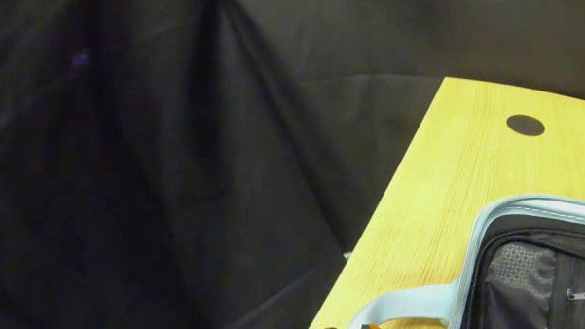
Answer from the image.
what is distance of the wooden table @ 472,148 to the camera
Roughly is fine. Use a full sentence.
From the look of it, the wooden table @ 472,148 is 32 cm from the camera.
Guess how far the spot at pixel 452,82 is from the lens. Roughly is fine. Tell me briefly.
The spot at pixel 452,82 sits 46 cm from the camera.
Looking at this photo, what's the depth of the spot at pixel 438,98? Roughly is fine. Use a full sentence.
Measured from the camera, the spot at pixel 438,98 is 43 cm away.
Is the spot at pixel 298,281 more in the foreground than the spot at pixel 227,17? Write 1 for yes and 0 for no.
0
